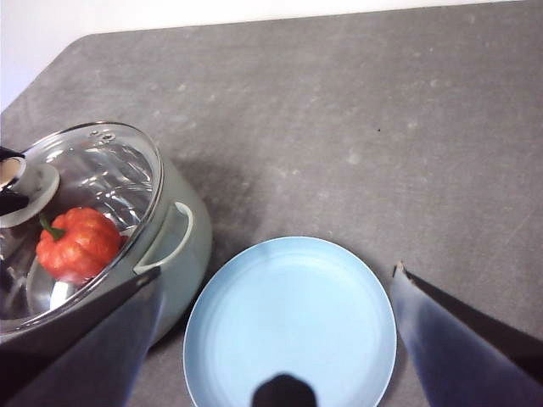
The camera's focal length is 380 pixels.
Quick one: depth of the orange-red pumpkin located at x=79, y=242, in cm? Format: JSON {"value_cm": 37.8}
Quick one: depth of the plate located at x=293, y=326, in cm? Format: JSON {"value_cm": 37.6}
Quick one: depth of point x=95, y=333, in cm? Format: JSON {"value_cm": 8.8}
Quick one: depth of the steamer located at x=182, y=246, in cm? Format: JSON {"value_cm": 31.7}
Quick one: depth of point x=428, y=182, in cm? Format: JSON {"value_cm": 42.9}
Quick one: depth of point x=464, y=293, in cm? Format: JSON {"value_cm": 35.1}
